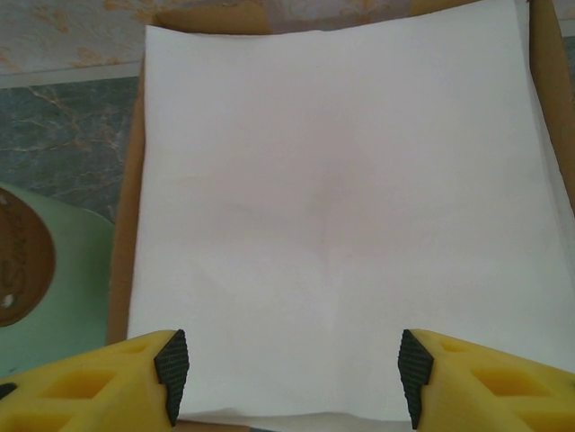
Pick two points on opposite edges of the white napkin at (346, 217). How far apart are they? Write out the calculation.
Actual span ≈ 19.5 cm
Opposite edges: (138, 235), (554, 201)
Span in pixels = √((554 - 138)² + (235 - 201)²) = 417 px
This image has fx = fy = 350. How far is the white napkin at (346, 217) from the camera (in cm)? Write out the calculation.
Depth = focal length · actual span / span in pixels = 350 · 19.5 / 417 = 16.4 cm
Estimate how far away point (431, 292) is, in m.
0.155
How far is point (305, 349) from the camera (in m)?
0.155
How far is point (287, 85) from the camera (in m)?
0.193
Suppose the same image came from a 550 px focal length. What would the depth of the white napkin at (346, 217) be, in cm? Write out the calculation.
Depth = focal length · actual span / span in pixels = 550 · 19.5 / 417 = 25.7 cm
